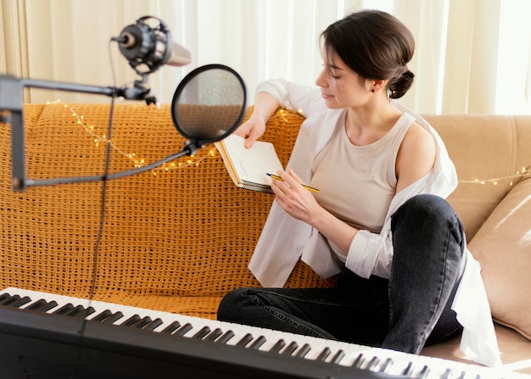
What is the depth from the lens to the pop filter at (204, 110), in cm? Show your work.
Edge pixels: (208, 64), (208, 143)
Actual span parallel to the image plane ~ 12.2 cm
Apparent span = 143 - 64 = 79 px
Focal length ~ 630 px
Depth = focal length * actual span / apparent span = 630 * 12.2 / 79 = 97.3 cm
